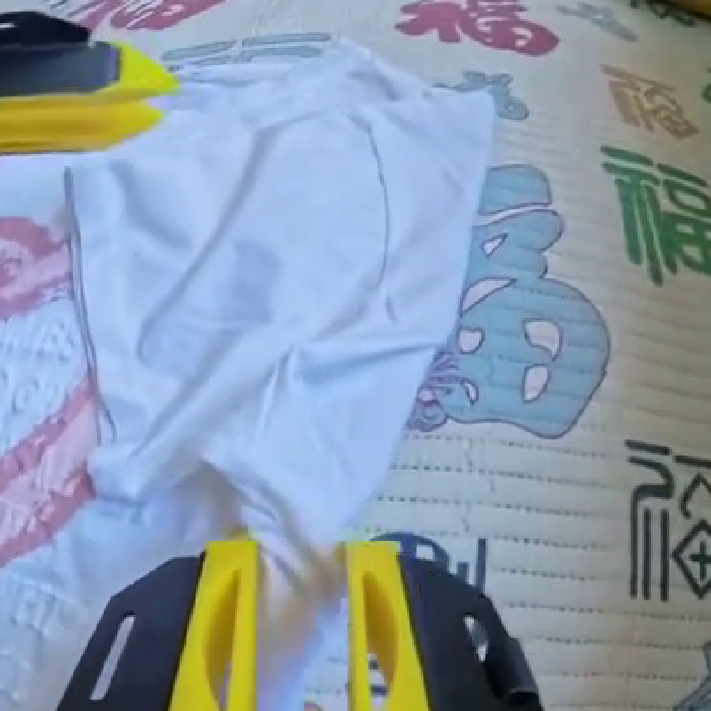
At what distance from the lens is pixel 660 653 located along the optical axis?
16.2 centimetres

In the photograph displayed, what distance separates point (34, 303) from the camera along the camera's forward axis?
0.245m

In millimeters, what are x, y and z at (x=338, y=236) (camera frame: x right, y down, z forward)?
(-7, -58, 248)

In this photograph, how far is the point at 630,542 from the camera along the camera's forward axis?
184 millimetres

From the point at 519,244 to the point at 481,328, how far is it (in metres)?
0.056

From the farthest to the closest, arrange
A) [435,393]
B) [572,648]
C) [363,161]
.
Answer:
[363,161]
[435,393]
[572,648]

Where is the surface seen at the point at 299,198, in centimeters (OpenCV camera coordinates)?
(-2.7, -8.1, 26.1)

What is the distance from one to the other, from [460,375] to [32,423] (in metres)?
0.199

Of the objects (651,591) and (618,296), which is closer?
(651,591)

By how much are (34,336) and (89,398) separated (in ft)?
0.186

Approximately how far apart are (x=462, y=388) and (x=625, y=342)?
0.087 m

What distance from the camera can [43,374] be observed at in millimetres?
224

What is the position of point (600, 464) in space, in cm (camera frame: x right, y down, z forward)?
(10.5, 3.9, 20.0)

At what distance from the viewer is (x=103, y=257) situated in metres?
0.251

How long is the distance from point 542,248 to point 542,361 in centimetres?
6.5

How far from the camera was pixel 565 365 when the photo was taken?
0.221 m

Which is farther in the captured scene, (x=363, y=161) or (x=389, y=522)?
(x=363, y=161)

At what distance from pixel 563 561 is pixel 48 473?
0.750ft

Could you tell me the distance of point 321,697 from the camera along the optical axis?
0.157 meters

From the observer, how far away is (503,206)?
26.4cm

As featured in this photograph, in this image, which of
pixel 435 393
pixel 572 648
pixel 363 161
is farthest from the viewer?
pixel 363 161

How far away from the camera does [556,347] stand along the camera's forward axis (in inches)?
8.86

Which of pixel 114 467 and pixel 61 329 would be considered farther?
pixel 61 329
